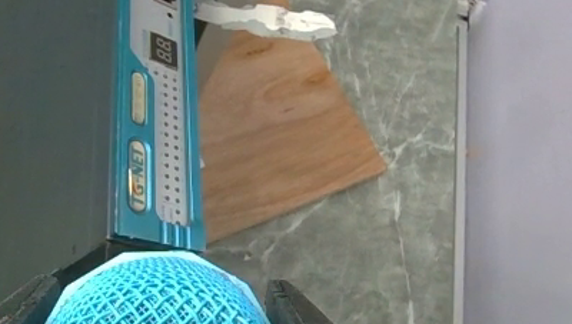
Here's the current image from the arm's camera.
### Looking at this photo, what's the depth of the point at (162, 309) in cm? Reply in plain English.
The camera is 10.3 cm from the point at (162, 309).

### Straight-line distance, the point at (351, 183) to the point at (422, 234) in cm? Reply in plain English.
Roughly 8.5 cm.

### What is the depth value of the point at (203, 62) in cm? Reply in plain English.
It's 46.4 cm away.

